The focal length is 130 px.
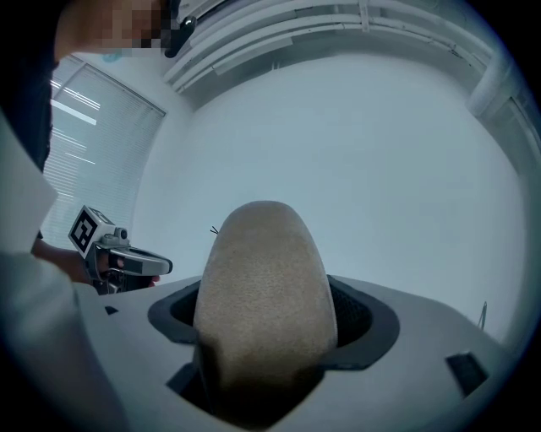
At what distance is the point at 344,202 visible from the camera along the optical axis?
18.90 inches

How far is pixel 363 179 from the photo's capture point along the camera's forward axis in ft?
1.515

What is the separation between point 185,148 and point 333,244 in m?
1.490

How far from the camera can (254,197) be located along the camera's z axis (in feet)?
2.120

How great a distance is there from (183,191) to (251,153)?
64.6 cm

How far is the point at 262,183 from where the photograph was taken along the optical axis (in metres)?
0.644

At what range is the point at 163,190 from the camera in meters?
1.008

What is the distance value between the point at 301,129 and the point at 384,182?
488 millimetres

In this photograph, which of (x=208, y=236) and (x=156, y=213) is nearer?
(x=208, y=236)

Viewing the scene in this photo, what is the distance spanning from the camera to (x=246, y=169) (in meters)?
0.703

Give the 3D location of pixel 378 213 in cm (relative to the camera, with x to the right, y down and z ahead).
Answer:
(43.1, 0.4, 42.0)

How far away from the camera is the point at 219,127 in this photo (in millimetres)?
911

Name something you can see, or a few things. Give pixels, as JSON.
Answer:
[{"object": "case", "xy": [264, 287]}]

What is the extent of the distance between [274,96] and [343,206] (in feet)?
2.989

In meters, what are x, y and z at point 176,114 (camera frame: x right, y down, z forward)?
(-1.078, -1.135, 1.043)

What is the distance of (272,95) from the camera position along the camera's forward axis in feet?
2.470

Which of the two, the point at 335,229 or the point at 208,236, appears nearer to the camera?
the point at 335,229

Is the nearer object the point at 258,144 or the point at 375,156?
the point at 375,156
